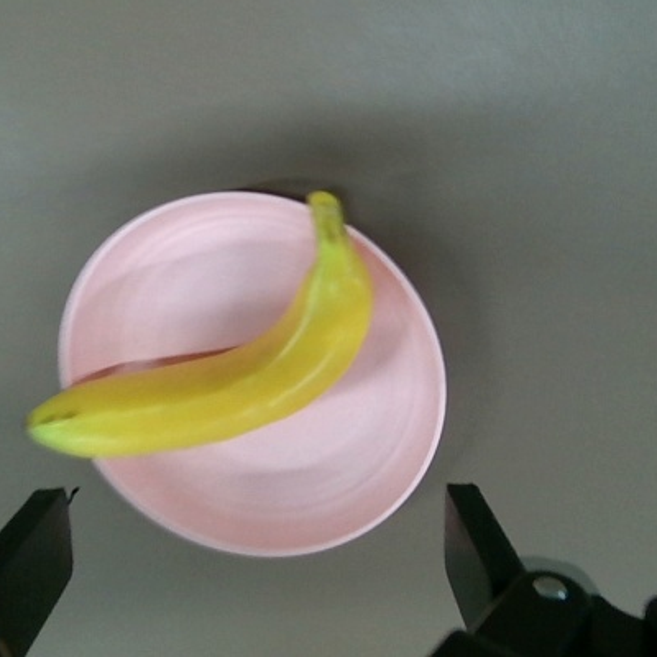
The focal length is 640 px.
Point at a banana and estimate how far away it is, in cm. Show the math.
Position in the image: (214, 398)
Edge pixels: (108, 455), (361, 259)
Size in the image = √((361 - 108)² + (455 - 259)²) = 320 px
Real size ≈ 15.7 cm
Depth = focal length × real size / size in the image = 640 × 15.7 / 320 = 31.4 cm
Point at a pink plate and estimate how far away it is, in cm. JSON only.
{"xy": [206, 270], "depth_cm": 33.1}
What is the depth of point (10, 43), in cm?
32.4
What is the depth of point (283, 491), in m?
0.351
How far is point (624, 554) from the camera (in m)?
0.340
